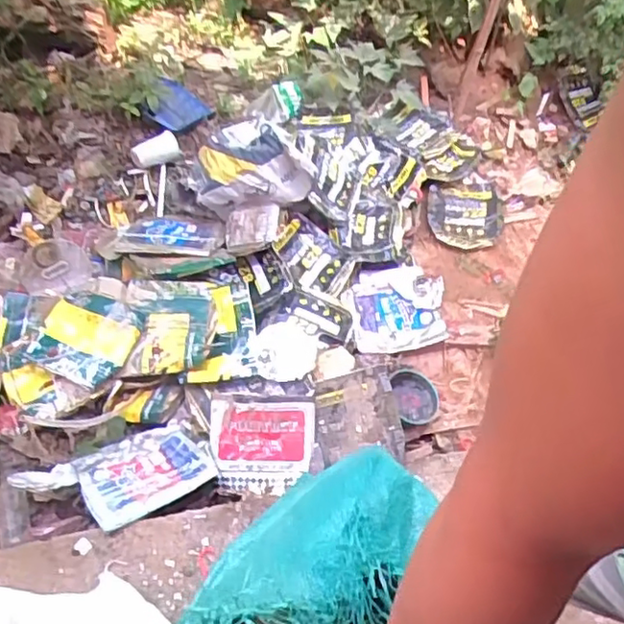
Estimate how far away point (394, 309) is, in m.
1.663
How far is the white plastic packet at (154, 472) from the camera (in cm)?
129.3
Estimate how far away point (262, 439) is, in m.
1.341
